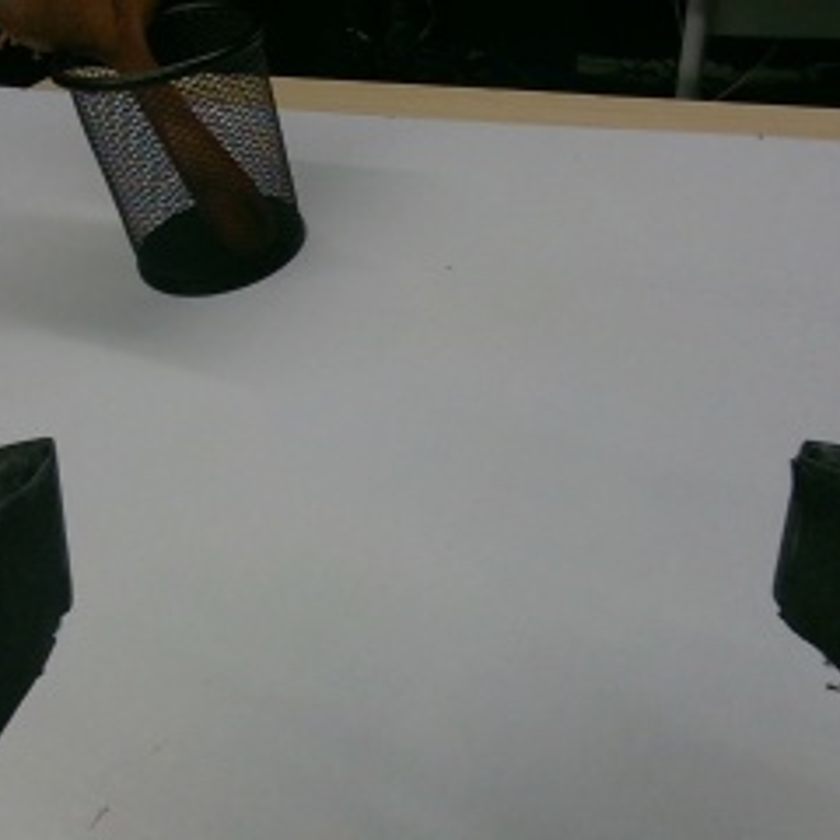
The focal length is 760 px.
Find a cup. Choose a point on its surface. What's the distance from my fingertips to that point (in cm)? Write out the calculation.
Where the fingertips would meet: at (412, 463), depth ~ 11.2 cm
Cup: at (180, 120), depth ~ 28.9 cm
Forward = object depth - fingertip depth = 28.9 - 11.2 = 17.7 cm
Right of the fingertips ~ -7.4 cm
Down from the fingertips ~ -12.0 cm
Total distance = sqrt(forward**2 + right**2 + down**2) = sqrt(17.7**2 + (-7.4)**2 + (-12.0)**2) = 22.6 cm
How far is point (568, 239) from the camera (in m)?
0.33
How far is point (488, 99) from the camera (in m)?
0.50
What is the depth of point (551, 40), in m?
1.64
